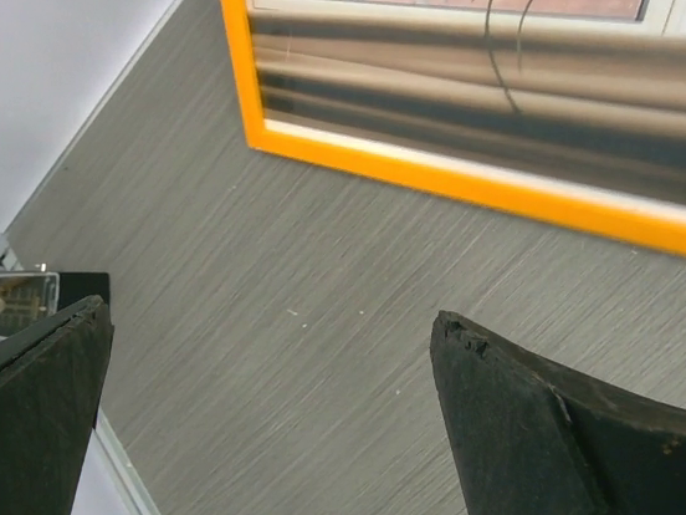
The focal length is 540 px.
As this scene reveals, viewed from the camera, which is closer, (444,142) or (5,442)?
(5,442)

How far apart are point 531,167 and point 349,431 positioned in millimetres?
260

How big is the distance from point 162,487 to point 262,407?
143 mm

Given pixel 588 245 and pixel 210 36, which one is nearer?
pixel 588 245

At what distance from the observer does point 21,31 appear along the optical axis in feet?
1.740

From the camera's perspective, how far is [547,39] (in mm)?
379

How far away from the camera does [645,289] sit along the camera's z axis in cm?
40.3

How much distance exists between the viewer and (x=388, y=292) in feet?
1.541

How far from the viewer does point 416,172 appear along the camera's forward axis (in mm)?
465

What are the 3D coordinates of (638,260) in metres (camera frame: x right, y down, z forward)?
(0.208, 0.002, 0.407)

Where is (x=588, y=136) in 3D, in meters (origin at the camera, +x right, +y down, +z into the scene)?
(0.171, -0.086, 0.398)

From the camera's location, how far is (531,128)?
16.30 inches

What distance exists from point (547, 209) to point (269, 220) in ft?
0.810

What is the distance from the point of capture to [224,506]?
49.6 cm

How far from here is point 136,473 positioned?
53.9 centimetres

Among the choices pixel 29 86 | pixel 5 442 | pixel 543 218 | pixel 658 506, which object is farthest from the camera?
pixel 29 86

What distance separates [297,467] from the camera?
47.6 centimetres

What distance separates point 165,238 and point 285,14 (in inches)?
10.31

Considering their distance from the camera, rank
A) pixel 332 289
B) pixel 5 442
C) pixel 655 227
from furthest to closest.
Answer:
pixel 332 289 > pixel 655 227 > pixel 5 442

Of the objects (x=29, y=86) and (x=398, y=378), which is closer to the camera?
(x=398, y=378)

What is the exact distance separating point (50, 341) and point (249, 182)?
1.464 ft

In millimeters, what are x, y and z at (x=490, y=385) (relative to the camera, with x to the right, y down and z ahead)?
(29, 25, 111)

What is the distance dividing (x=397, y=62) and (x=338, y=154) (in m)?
0.097
